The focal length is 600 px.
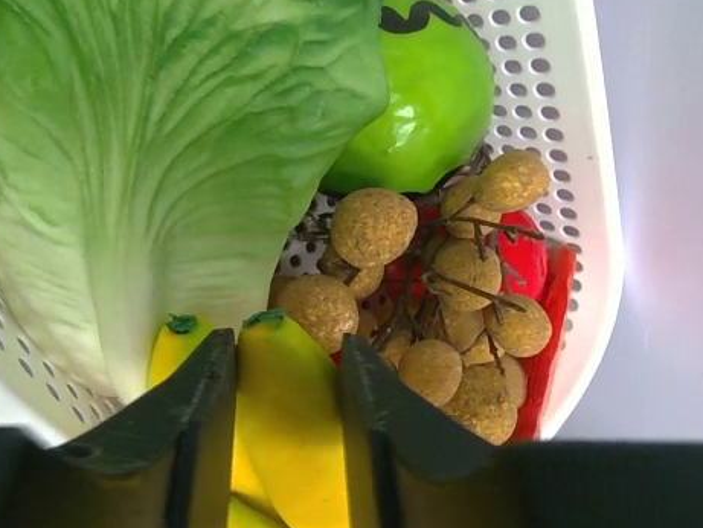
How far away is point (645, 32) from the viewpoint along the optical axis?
0.24m

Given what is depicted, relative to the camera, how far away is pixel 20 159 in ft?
0.45

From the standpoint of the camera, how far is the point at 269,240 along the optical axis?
0.16m

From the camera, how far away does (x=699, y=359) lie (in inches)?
12.61

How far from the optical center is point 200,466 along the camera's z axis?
7.8 centimetres

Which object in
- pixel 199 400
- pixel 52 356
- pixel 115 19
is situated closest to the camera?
pixel 199 400

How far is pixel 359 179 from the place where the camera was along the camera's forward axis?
0.672ft

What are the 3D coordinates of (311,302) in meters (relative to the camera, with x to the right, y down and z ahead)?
(-0.013, 0.012, 0.191)

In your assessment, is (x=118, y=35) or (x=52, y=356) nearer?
(x=118, y=35)

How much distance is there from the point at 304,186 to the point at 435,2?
0.09m

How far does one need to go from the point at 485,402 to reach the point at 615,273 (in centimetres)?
14.4

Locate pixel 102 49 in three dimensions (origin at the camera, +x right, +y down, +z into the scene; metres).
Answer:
(-0.054, -0.046, 0.125)

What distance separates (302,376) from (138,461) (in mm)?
68

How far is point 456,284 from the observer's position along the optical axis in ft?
0.68

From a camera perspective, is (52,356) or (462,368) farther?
(462,368)

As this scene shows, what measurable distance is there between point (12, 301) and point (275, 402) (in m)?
0.09

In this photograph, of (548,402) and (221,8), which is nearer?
(221,8)

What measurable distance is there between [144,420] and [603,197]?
0.823 feet

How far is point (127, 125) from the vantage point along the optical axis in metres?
0.13

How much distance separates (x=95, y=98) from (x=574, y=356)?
0.28 m

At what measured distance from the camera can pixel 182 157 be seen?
13.8cm

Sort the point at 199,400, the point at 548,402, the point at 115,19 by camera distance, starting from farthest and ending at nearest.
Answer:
the point at 548,402
the point at 115,19
the point at 199,400

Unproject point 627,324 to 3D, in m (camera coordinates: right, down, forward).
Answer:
(0.153, 0.034, 0.344)
